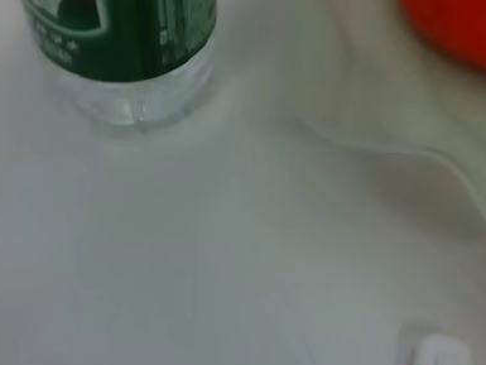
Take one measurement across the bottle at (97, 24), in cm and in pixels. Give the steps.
Real span ≈ 5.5 cm
Opposite edges: (29, 24), (215, 24)
Apparent span = 215 − 29 = 186 px
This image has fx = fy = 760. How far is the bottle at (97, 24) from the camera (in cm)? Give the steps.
Depth = focal length × real span / apparent span = 760 × 5.5 / 186 = 22.5 cm
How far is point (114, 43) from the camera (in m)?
0.21
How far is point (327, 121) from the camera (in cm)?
25.8
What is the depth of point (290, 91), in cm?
26.4
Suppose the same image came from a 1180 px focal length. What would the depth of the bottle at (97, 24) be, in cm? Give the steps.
Depth = focal length × real span / apparent span = 1180 × 5.5 / 186 = 34.9 cm
